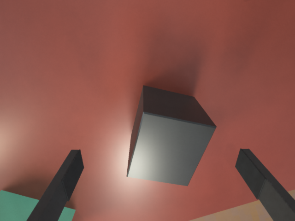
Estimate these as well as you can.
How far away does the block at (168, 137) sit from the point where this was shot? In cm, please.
10.8 cm

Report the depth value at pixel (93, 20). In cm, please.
12.5 cm

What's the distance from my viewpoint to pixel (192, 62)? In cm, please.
14.1 cm

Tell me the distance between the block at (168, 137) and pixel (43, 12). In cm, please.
12.7 cm

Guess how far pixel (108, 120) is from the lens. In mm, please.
163 mm

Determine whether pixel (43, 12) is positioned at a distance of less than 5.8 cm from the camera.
no

